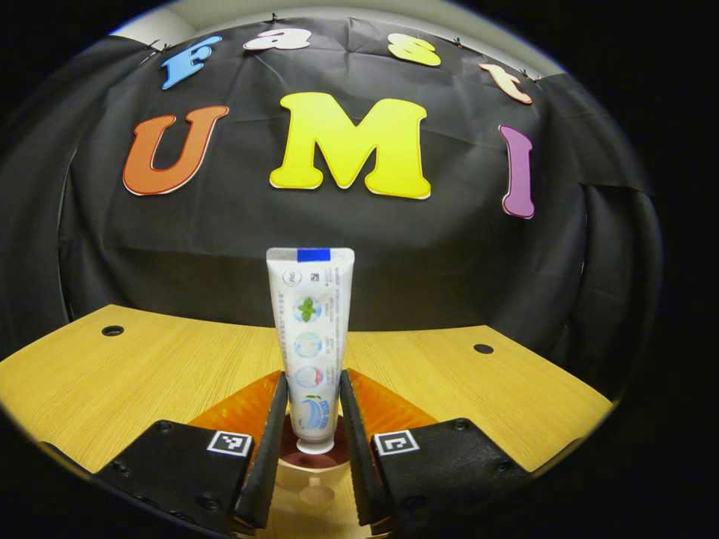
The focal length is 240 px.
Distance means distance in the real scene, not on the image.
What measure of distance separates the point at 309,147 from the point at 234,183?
0.173 metres

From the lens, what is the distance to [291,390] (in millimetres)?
116

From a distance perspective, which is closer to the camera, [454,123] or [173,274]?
[173,274]

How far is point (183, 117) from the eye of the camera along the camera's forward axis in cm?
35.3

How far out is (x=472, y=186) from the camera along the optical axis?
0.486m

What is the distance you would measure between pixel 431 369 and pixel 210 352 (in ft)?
1.218

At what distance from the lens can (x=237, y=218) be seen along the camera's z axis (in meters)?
0.409

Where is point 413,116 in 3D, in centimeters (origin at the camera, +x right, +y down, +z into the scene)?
(14.6, -40.5, 44.7)

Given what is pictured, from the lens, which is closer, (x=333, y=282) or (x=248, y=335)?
(x=333, y=282)

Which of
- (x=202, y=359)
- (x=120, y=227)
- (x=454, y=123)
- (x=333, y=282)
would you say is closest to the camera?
(x=333, y=282)

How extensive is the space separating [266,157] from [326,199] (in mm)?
163

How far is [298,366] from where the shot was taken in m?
0.111

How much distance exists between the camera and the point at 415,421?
84 mm

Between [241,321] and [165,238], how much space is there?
0.875 feet

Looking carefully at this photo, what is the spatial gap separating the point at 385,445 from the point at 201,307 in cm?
49.3

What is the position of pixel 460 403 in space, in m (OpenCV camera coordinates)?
(0.156, 0.210, 0.271)

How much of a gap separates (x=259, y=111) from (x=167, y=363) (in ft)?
1.962

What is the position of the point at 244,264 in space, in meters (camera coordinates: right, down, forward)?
(-0.219, -0.012, 0.422)

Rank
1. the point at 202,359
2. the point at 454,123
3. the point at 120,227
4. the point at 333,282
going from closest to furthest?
the point at 333,282 → the point at 202,359 → the point at 120,227 → the point at 454,123

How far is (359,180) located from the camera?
1.446 ft

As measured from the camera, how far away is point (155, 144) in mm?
341

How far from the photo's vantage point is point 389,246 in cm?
46.4
